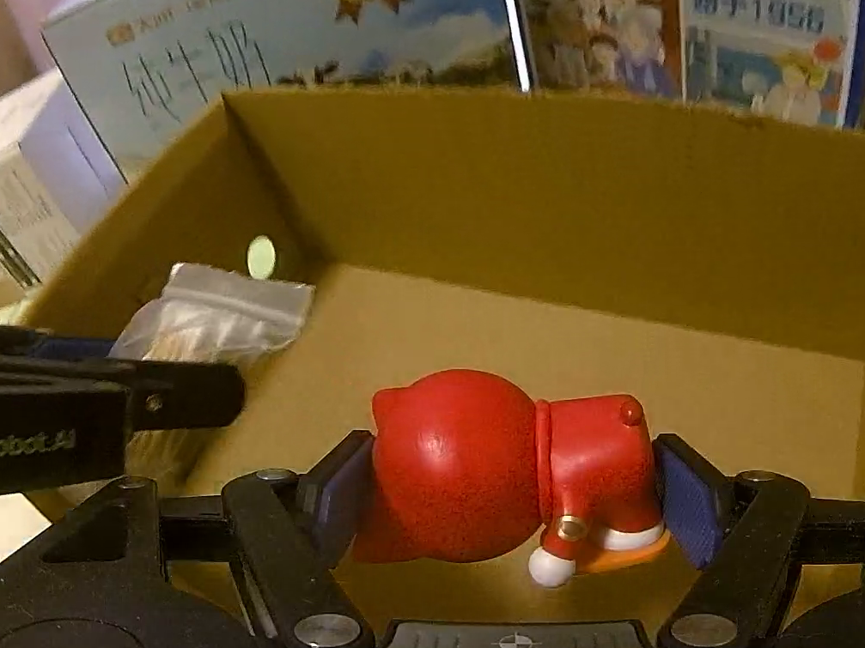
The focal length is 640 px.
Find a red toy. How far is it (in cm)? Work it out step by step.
Location: (475, 463)
Edges: (371, 459), (657, 499)
Size in pixels = sqrt((657 - 371)^2 + (499 - 459)^2) = 289 px
Actual size ≈ 5.8 cm
Depth = focal length * actual size / size in pixels = 640 * 5.8 / 289 = 12.8 cm
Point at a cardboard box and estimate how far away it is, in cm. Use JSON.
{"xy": [771, 281], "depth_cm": 26.5}
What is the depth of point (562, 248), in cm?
30.1
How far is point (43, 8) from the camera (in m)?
1.124
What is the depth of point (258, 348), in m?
0.175
